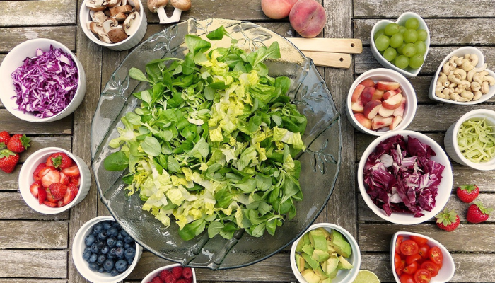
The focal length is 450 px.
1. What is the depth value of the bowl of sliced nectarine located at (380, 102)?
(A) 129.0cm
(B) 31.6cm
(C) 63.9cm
C
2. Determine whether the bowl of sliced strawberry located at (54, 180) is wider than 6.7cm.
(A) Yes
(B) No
A
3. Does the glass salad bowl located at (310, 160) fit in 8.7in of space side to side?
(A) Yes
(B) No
B
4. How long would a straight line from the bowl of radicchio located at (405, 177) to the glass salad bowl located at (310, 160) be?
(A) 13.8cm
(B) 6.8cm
A
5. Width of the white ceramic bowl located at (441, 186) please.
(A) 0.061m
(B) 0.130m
B
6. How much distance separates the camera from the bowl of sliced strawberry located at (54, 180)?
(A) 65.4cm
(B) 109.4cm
A
